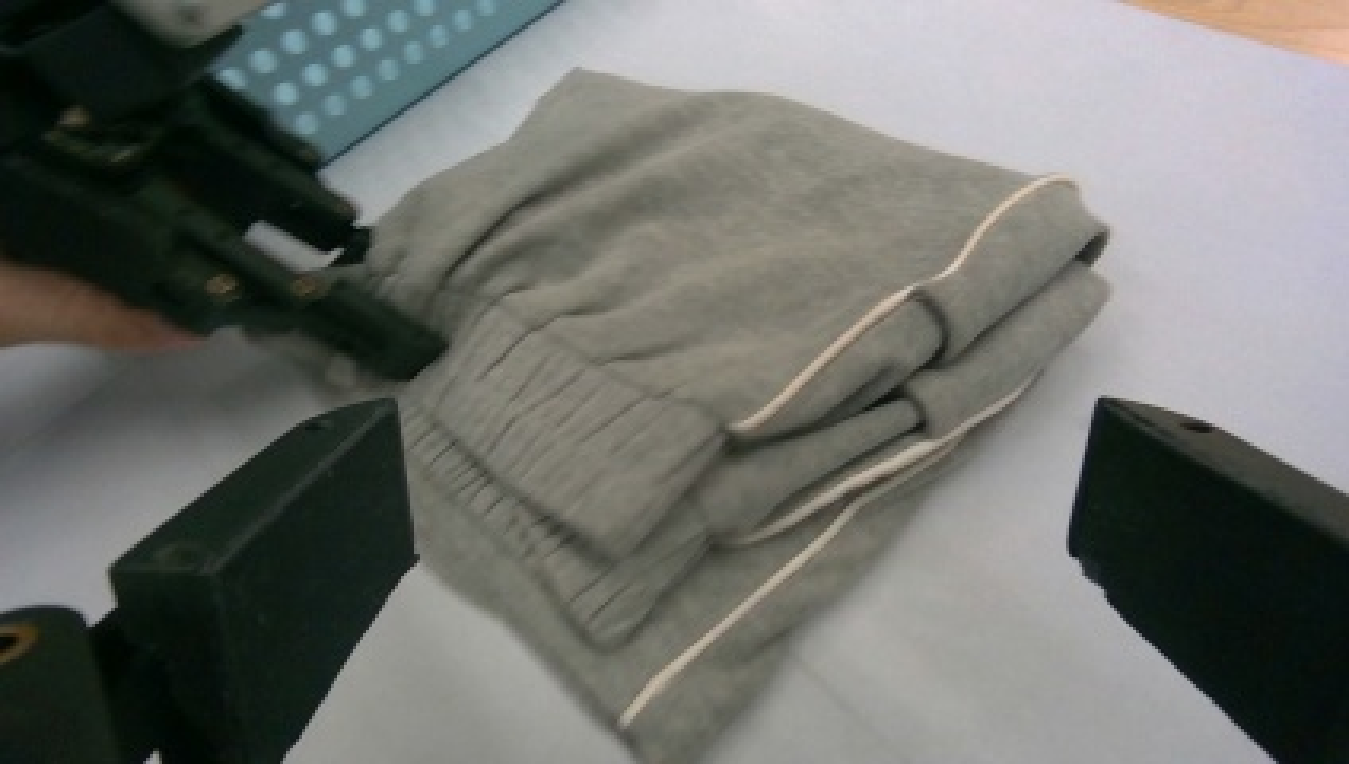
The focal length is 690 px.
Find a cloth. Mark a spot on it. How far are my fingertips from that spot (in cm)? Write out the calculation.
Where the fingertips would meet: pixel (727, 421), depth ≈ 11.2 cm
Cloth: pixel (746, 294), depth ≈ 20.9 cm
Ahead = object depth − fingertip depth = 20.9 − 11.2 = 9.7 cm
Right of the fingertips ≈ 1.3 cm
Down from the fingertips ≈ -3.3 cm
Distance = √(ahead² + right² + down²) = √(9.7² + 1.3² + (-3.3)²) = 10.3 cm
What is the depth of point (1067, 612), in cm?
17.6
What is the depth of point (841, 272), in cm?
20.9
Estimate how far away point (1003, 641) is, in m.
0.17
